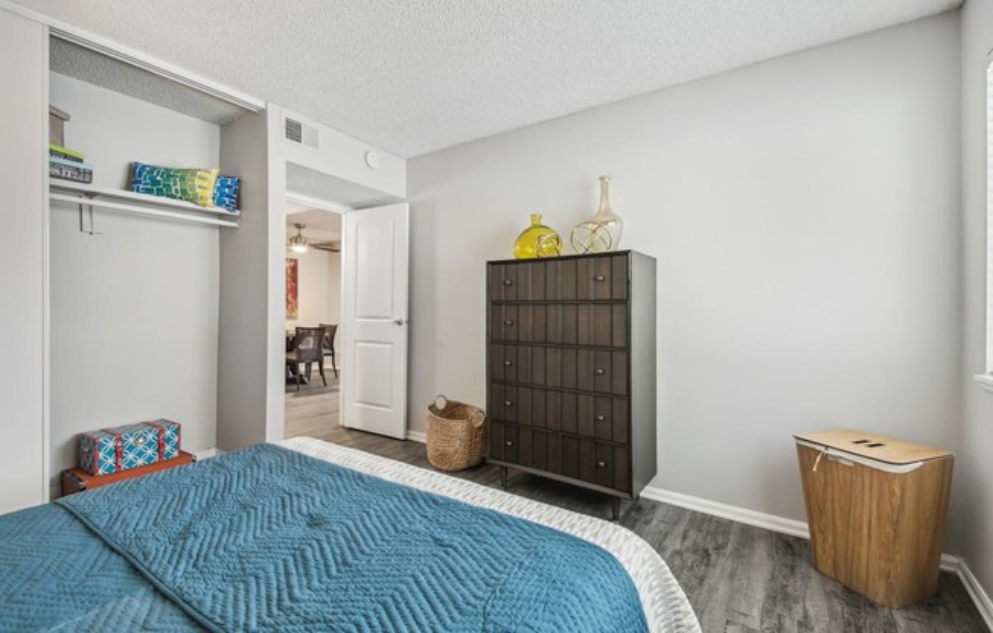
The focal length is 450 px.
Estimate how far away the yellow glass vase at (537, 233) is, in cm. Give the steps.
Opposite edges: (513, 244), (562, 244)
Actual size ~ 30.6 cm
Size in the image = 562 - 513 = 49 px
Distance from the camera = focal length * actual size / size in the image = 450 * 30.6 / 49 = 281.0 cm
